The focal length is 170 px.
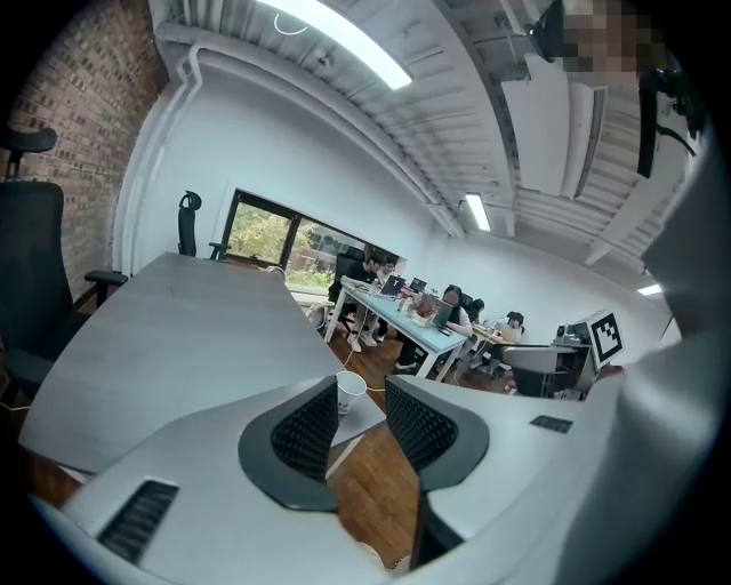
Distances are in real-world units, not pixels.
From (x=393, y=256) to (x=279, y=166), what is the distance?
2.890 meters

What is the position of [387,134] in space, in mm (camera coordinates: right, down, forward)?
(400, -2358, 2065)

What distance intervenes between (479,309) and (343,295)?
2187 millimetres

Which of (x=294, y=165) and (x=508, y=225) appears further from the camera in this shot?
(x=508, y=225)

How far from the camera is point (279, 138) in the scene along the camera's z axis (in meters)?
1.537

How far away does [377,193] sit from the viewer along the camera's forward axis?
9.202ft

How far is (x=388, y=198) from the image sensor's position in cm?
301.2

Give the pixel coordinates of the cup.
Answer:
(350,393)

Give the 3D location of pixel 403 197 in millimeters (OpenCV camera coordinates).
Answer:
(874, -1919, 3252)

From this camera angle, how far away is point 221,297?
606mm

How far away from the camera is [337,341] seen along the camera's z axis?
2.047 metres

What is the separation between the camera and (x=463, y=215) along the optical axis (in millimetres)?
3524

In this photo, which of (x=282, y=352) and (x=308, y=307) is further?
(x=308, y=307)

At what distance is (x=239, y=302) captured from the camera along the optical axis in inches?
25.34

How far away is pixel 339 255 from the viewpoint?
2349mm

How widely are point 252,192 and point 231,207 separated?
331 mm

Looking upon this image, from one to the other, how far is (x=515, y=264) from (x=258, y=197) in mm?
4890

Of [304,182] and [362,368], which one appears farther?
[304,182]
